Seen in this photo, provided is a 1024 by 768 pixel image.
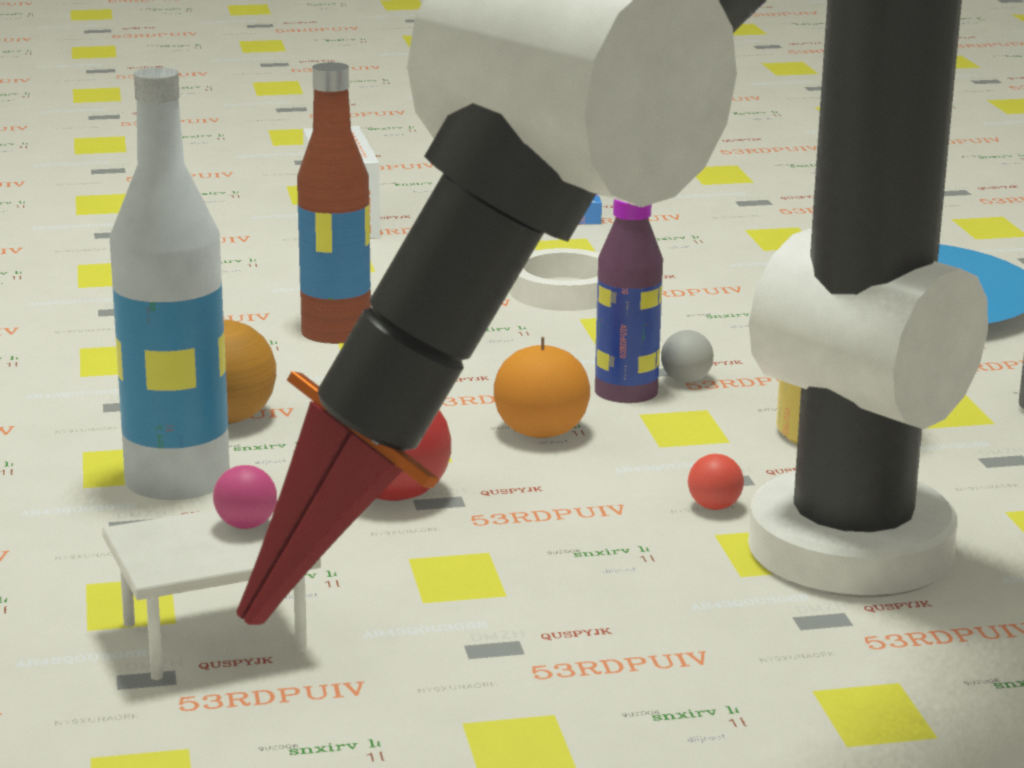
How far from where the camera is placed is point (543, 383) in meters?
1.610

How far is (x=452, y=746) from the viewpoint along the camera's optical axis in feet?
4.079

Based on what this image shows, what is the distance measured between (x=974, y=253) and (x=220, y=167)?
0.799 metres

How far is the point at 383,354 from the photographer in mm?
1024

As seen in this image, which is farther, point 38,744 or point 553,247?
point 553,247

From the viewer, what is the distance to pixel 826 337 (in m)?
1.375

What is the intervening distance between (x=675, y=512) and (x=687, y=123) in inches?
22.35

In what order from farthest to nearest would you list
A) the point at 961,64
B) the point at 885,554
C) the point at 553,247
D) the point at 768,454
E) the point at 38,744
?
the point at 961,64 → the point at 553,247 → the point at 768,454 → the point at 885,554 → the point at 38,744

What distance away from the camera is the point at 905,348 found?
1.345 metres

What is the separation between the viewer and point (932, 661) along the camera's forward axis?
1.340 m

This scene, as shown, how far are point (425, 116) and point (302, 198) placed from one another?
767 mm

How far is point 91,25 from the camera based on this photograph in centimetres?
289.1

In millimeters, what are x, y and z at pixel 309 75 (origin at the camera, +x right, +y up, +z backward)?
(-249, 379, -2658)

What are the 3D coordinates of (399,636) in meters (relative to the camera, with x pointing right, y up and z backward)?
(-0.071, -0.159, -1.362)

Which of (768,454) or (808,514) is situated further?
(768,454)

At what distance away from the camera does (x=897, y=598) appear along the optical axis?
1416mm

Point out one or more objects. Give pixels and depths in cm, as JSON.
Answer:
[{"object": "ball", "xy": [245, 496], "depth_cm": 132.8}]

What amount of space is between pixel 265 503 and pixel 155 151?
0.281m
